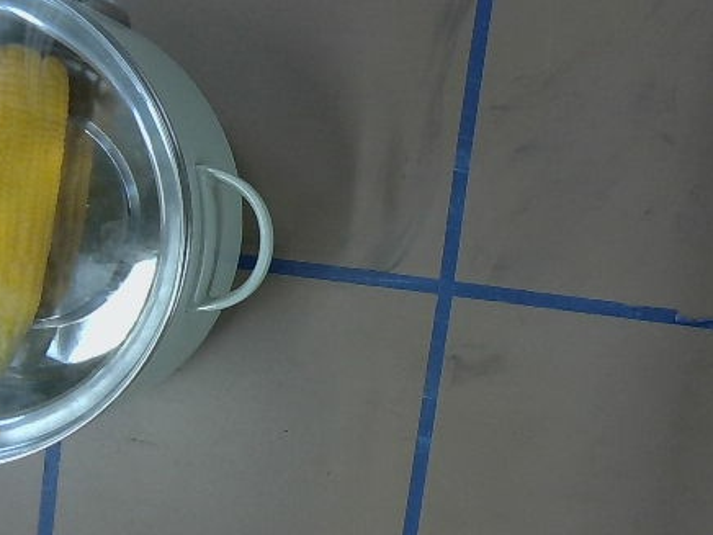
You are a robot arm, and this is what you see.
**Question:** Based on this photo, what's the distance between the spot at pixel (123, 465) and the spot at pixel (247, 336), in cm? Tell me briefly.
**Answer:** About 12.1 centimeters.

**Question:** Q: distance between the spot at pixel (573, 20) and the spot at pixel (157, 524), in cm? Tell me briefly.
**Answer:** 42.7 centimeters

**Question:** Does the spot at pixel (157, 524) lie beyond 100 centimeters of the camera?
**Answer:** No

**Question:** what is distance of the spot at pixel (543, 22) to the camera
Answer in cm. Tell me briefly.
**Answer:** 47.4 centimeters or so.

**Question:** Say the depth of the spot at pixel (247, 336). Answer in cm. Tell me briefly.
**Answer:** About 49.9 centimeters.

